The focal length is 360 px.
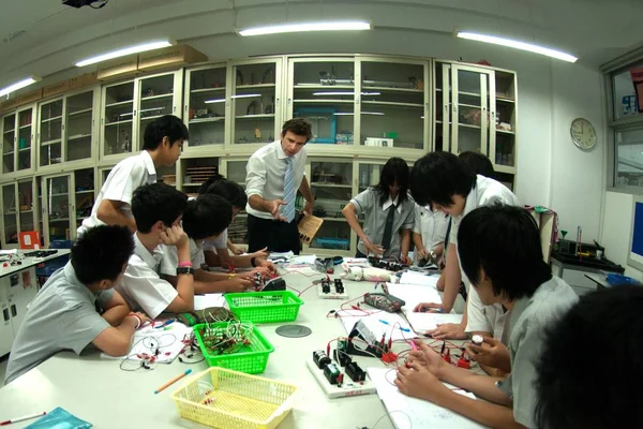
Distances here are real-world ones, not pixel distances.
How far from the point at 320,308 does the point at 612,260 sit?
383 cm

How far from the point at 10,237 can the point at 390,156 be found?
6.49 meters

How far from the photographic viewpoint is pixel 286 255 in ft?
8.34

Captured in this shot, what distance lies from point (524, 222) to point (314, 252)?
10.6 feet

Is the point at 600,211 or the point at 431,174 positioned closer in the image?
the point at 431,174

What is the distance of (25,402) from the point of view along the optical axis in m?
0.90

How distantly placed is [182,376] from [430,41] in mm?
4302

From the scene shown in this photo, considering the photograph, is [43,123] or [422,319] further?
[43,123]

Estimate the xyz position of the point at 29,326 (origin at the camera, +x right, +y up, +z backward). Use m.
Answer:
(-0.96, -0.37, -1.17)

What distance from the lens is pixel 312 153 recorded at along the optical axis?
391 cm

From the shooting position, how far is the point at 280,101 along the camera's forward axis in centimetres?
393

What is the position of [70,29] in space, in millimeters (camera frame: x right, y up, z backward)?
(-3659, 2692, -5188)

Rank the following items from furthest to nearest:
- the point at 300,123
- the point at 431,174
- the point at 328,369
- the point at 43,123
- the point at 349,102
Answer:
the point at 43,123, the point at 349,102, the point at 300,123, the point at 431,174, the point at 328,369

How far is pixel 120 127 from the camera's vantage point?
479 centimetres

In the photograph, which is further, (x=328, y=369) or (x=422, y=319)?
(x=422, y=319)

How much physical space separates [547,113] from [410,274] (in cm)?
331

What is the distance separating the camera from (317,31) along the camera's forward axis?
4207mm

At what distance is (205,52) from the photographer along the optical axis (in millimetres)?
4586

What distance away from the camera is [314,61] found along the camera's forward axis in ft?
12.7

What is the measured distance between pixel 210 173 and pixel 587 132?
4.44 metres

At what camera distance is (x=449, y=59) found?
4.05 meters

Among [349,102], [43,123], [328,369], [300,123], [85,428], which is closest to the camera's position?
[85,428]

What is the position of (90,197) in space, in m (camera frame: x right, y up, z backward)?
(-3.25, 0.23, -5.02)
